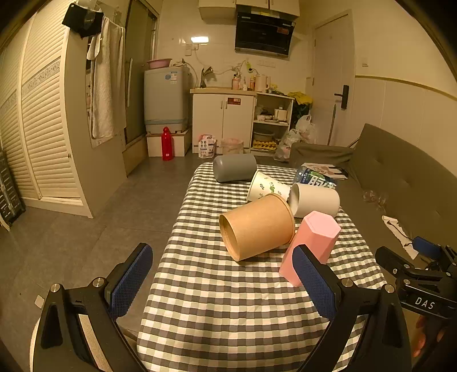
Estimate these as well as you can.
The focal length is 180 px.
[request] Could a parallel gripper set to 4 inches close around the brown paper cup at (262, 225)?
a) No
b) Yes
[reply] b) Yes
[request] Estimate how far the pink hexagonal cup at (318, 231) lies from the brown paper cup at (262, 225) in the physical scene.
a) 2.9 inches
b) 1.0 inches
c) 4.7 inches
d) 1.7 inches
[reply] a) 2.9 inches
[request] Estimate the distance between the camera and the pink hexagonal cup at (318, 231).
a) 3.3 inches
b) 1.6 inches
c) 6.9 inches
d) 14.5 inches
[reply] c) 6.9 inches
